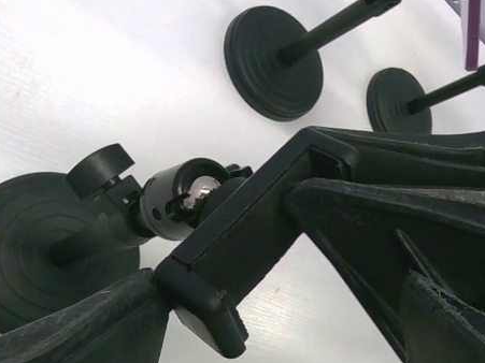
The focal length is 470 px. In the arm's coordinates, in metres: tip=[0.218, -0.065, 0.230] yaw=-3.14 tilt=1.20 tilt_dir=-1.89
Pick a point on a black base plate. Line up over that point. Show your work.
Black base plate: pixel (279, 89)
Going straight down, the gripper lands at: (83, 297)
Error right in the picture ~ 0.153 m
Error up in the picture ~ 0.201 m
Picture right, in the arm's axes = (cos(yaw), sin(yaw)) = (cos(-3.14), sin(-3.14)) = (-1.000, -0.002)
Picture up, in the arm's axes = (-sin(yaw), cos(yaw)) = (0.002, -1.000)
Move = error right * picture right + error up * picture up = 0.153 * (-1.000, -0.002) + 0.201 * (0.002, -1.000) = (-0.153, -0.201) m
Goal = tip + move = (0.218, -0.065) + (-0.153, -0.201) = (0.065, -0.266) m
Distance to move = sqrt((-0.153)**2 + (-0.201)**2) = 0.253 m
Lined up to begin with (within 0.02 m)? 0.253 >= 0.02, so no
